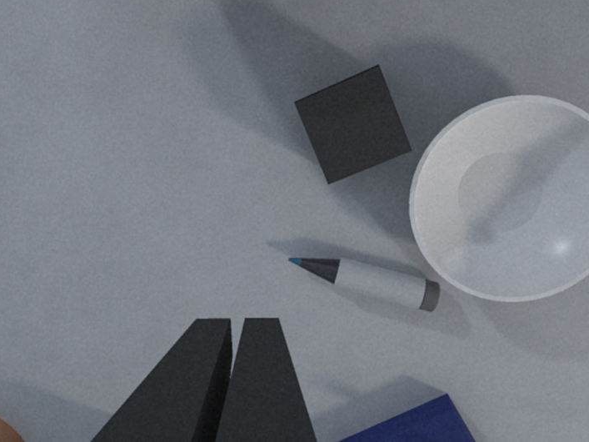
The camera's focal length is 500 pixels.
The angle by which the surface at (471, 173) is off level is 0°.
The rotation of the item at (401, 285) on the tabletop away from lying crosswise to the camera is 13°.
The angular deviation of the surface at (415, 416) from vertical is 0°.
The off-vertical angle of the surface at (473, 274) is 36°.
